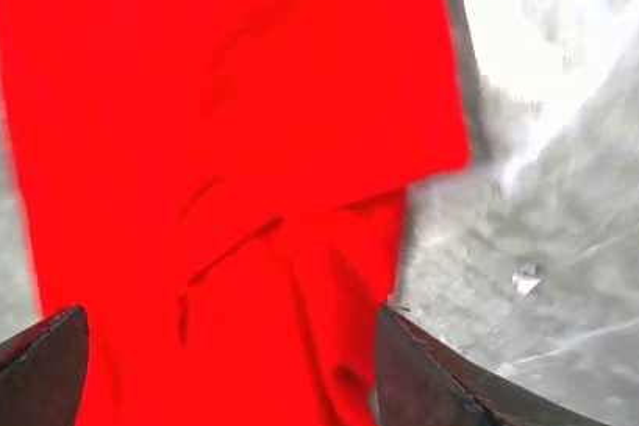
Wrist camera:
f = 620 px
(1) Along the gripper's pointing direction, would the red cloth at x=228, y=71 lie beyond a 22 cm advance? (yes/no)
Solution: No.
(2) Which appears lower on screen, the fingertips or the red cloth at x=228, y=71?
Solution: The fingertips.
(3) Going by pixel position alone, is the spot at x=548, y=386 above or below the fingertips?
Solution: Below.
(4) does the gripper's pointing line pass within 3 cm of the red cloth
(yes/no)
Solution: Yes.
